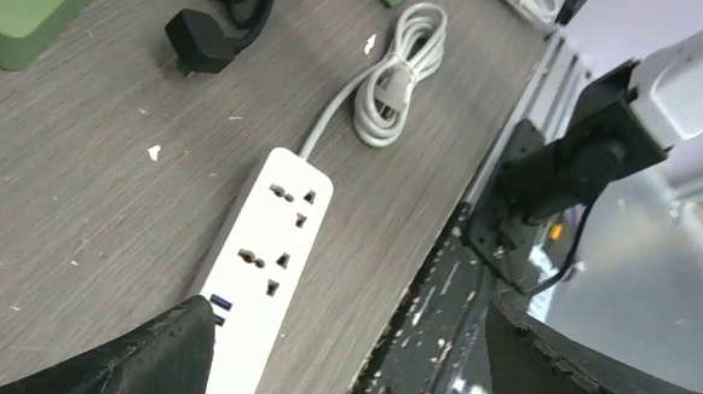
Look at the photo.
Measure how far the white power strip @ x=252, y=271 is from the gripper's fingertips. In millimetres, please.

155 mm

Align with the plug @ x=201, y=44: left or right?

left

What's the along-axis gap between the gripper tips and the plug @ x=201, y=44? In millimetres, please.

208 mm

